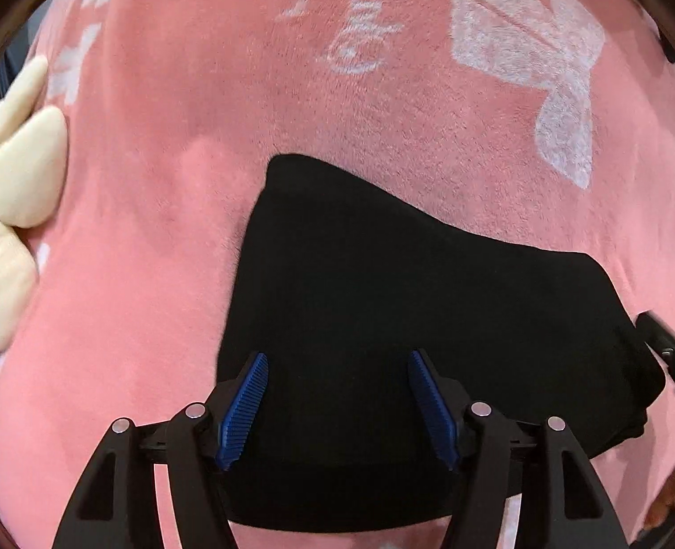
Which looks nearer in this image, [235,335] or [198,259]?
[235,335]

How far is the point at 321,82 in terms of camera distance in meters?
0.173

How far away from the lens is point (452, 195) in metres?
0.206

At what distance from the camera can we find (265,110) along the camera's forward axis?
18.0 cm

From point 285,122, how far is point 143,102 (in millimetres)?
142

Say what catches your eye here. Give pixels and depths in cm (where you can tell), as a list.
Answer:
- pink blanket [161, 210]: 19.8 cm
- cream flower-shaped plush [18, 175]
- black pants [383, 277]: 17.0 cm

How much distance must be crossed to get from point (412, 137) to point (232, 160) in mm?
142

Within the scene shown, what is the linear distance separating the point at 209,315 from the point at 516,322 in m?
0.220

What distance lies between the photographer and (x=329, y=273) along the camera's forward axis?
0.561 feet

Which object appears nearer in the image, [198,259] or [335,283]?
[335,283]

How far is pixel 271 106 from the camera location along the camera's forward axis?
17.9 cm

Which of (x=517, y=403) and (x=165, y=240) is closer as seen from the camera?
(x=517, y=403)

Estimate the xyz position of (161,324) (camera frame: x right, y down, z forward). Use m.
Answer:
(-0.134, 0.036, 0.175)

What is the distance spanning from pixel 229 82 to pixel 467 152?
201 millimetres

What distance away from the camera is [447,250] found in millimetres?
178

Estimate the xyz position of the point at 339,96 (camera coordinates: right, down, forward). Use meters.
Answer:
(0.001, -0.135, 0.178)

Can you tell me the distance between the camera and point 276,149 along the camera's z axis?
7.60 inches

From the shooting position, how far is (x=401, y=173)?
20.0cm
